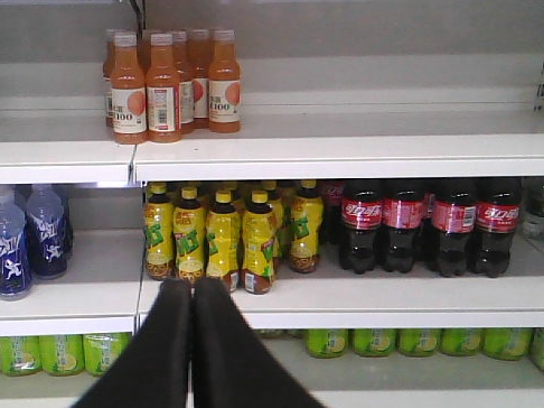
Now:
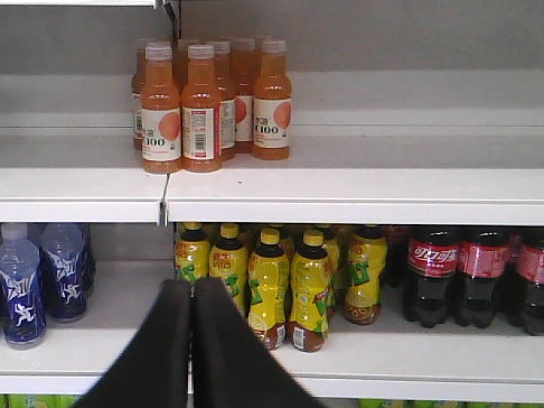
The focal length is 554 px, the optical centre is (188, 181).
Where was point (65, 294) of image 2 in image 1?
[48, 253]
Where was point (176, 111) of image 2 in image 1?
[141, 90]
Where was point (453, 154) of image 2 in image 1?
[377, 125]
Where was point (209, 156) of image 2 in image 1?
[171, 128]
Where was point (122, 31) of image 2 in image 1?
[93, 24]
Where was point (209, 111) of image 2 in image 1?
[170, 89]
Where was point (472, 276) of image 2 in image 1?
[395, 228]
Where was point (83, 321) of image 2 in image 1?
[64, 277]
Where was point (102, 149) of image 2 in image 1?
[78, 127]
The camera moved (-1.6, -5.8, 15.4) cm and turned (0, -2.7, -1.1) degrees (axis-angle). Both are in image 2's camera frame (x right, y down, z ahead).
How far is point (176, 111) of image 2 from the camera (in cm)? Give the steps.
Match in image 1: (141, 90)
Lens distortion: small
With the camera's turn undone = (141, 90) rotated by (0, 2.7, 1.1) degrees = (169, 90)
Parallax in y = 90 - 111 = -21 px
Pixels from centre = 90 - 181 = -91 px
Depth = (focal length * move down - pixels from centre * move ahead) / parallax = (554 * (-5.8) - (-91) * 15.4) / (-21) = (-3213.2 - (-1401.4)) / (-21) = -1811.8 / (-21) = 86.3 cm
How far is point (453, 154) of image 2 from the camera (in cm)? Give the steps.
Match in image 1: (377, 125)
Lens distortion: small
With the camera's turn undone = (377, 125) rotated by (0, 2.7, 1.1) degrees = (408, 128)
Parallax in x = 408 - 453 = -45 px
Pixels from centre = 408 - 188 = 220 px
Depth = (focal length * move right - pixels from centre * move ahead) / parallax = (554 * (-1.6) - 220 * 15.4) / (-45) = (-886.4 - 3388) / (-45) = -4274.4 / (-45) = 95.0 cm
